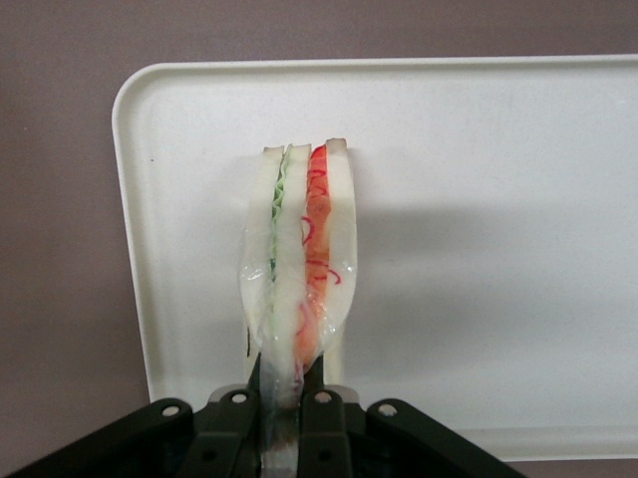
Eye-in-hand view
Checking: how far is the spot at pixel x=184, y=211 from my camera right now? Use a full sentence.
Answer:
Looking through the camera, the spot at pixel x=184, y=211 is about 241 mm away.
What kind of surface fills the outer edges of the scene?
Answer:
It is a plain, brownish-grey surface.
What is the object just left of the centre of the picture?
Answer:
A plastic-wrapped sandwich
what depth is the tray at x=498, y=198 at
Use a full sentence.
Answer:
The tray at x=498, y=198 has a depth from the camera of 242 mm.
What's the distance from my viewpoint to the spot at pixel x=523, y=306? Use a full sentence.
Answer:
The photo places the spot at pixel x=523, y=306 at a depth of 258 mm.
Okay, the sandwich at x=298, y=260 versus the spot at pixel x=610, y=458: which one's closer to the camera? Use a full sentence.
Answer:
Measured from the camera, the closer of the sandwich at x=298, y=260 and the spot at pixel x=610, y=458 is the sandwich at x=298, y=260.
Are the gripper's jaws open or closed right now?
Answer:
The jaws are nearly closed, pinching the end of a clear plastic wrapper.
